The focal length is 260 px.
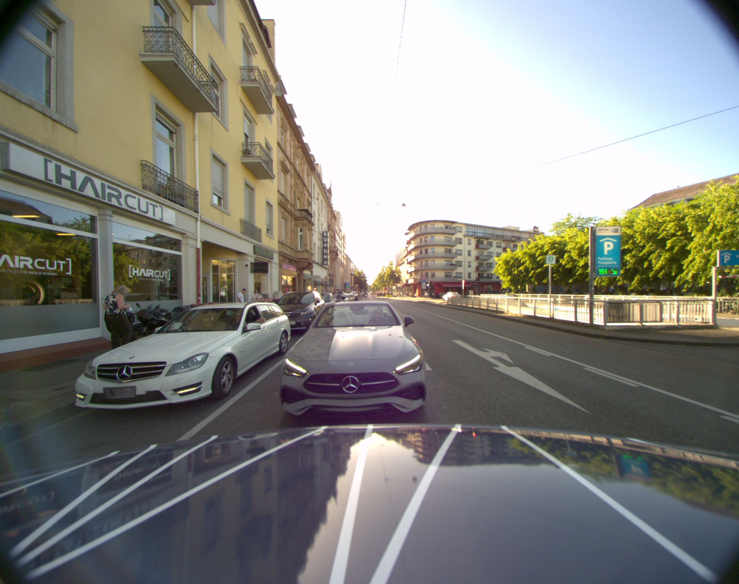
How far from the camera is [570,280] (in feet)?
87.3

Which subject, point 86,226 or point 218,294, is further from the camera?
point 218,294

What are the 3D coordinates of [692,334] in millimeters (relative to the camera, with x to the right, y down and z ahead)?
(11039, 1363, 8910)

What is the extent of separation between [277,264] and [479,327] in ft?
46.1

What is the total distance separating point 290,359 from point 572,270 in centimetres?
3275

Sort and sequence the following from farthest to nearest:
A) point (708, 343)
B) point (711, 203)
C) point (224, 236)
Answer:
point (711, 203), point (224, 236), point (708, 343)

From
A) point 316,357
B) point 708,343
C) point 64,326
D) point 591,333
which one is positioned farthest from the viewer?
point 591,333

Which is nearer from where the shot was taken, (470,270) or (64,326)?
(64,326)

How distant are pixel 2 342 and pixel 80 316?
4.43 feet

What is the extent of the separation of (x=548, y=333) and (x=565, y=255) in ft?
67.7

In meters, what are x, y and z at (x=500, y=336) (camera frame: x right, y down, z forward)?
(4.77, 1.51, 9.52)

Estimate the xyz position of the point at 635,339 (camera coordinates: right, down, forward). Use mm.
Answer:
(8608, 1433, 8438)

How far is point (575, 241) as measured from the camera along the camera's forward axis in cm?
2645

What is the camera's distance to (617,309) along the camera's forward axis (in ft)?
31.1

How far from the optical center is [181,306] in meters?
9.58

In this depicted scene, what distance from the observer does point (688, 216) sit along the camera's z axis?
17.2 metres

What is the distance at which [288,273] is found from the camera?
69.1ft

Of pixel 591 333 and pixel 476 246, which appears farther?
pixel 476 246

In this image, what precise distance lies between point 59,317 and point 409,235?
67.8 metres

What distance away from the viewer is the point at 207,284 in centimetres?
1334

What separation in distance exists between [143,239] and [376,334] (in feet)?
34.9

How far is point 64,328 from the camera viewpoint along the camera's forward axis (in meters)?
5.93

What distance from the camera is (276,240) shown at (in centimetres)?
1867
